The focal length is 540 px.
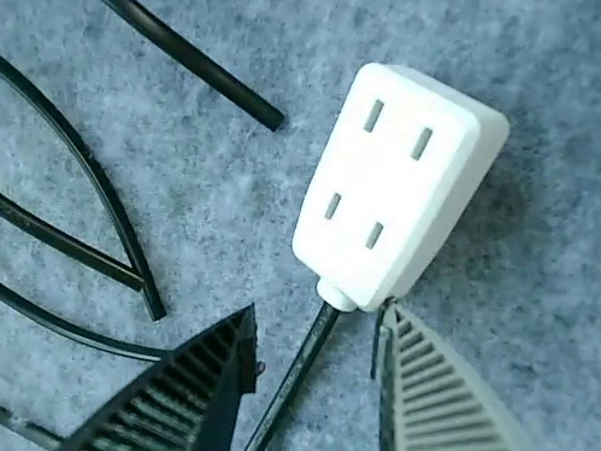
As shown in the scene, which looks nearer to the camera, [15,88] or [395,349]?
[395,349]

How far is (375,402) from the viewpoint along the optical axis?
0.14m

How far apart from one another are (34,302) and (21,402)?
0.130 feet

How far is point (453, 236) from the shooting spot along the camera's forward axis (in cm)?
13.2

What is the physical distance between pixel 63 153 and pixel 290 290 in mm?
82

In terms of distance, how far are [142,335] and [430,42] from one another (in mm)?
116

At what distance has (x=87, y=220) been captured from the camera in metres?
0.17

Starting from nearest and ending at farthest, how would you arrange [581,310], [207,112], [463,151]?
[463,151]
[581,310]
[207,112]

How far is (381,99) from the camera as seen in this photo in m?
0.11

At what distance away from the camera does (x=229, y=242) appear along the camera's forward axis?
5.96 inches

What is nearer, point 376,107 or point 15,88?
point 376,107

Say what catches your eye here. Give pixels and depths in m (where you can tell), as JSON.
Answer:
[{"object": "black cord", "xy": [280, 409]}, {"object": "grey carpet", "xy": [571, 322], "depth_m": 0.126}, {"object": "white outlet socket", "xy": [396, 189], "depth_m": 0.112}]

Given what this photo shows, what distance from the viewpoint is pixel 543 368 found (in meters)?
0.13

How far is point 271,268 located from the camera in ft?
0.49

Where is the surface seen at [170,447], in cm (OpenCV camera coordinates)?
(-2.1, 3.6, 8.5)

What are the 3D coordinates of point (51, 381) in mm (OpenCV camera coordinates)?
(-85, 53, 182)

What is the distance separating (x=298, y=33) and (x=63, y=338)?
122mm

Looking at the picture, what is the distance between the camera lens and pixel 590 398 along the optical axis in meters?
0.13
